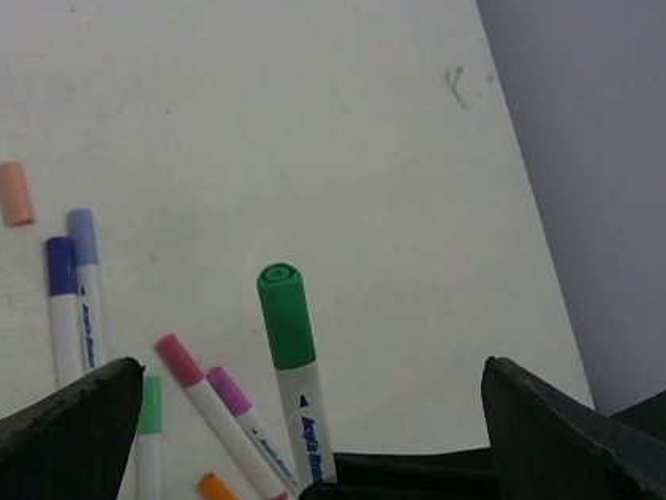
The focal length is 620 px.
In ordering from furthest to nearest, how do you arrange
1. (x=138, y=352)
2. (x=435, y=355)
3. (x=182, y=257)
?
1. (x=435, y=355)
2. (x=182, y=257)
3. (x=138, y=352)

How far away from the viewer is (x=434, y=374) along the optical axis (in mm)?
498

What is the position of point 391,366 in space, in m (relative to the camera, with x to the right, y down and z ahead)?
(0.045, 0.089, 0.466)

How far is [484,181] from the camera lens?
612mm

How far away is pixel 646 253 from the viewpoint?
0.648 metres

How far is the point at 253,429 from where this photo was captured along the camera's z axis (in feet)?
1.228

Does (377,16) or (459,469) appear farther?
(377,16)

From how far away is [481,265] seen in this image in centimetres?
57.7

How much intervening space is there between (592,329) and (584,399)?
90 millimetres

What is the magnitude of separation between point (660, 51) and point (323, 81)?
364 mm

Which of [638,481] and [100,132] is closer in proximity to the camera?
[638,481]

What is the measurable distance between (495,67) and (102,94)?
1.512 ft

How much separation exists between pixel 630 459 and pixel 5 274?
11.76 inches

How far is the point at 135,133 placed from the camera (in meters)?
0.368

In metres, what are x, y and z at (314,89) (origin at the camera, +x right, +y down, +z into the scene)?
(-0.014, -0.123, 0.479)

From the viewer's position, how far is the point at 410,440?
1.514ft

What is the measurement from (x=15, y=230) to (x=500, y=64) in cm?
59.0

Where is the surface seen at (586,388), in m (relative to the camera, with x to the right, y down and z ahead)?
(0.278, 0.152, 0.660)

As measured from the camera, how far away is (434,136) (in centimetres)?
57.1

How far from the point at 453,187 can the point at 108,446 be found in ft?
1.585

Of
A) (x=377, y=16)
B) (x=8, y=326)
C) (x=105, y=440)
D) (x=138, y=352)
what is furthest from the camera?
(x=377, y=16)

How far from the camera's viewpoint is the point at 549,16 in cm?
68.3

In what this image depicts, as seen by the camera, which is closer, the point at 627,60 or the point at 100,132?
the point at 100,132
